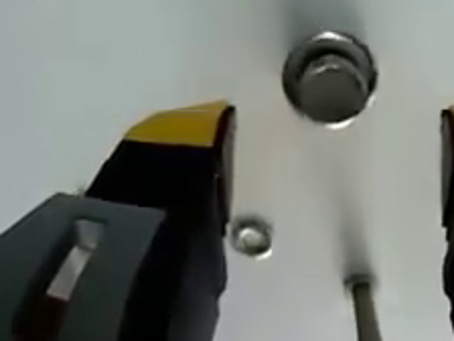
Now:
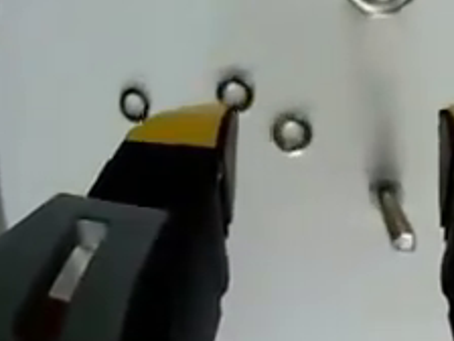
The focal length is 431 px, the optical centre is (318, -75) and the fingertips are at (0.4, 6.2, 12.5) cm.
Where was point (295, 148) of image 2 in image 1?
[258, 251]
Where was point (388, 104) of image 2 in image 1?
[355, 198]
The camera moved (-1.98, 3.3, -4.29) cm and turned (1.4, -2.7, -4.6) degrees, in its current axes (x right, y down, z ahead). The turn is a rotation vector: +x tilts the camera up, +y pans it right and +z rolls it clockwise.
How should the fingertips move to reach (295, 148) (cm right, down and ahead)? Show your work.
Same point in image 1: (258, 251)
Lens distortion: too large to triangulate
Depth by eye ≈ 18.6 cm
Right of the camera ≈ -1.1 cm
Down from the camera ≈ 10.6 cm
From the fingertips = (right, down, depth) - fingertips = (-1.1, 10.6, 18.6) - (0.4, 6.2, 12.5) = (-1.5, 4.4, 6.1) cm
Would the fingertips close on that exact spot? no
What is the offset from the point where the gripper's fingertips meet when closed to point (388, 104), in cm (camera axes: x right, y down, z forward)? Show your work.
Same point in image 1: (355, 198)
Lens distortion: too large to triangulate
Depth by eye ≈ 19.1 cm
Right of the camera ≈ 3.3 cm
Down from the camera ≈ 8.5 cm
From the fingertips = (right, down, depth) - fingertips = (3.3, 8.5, 19.1) - (0.4, 6.2, 12.5) = (2.9, 2.3, 6.6) cm
Would the fingertips close on that exact spot? no
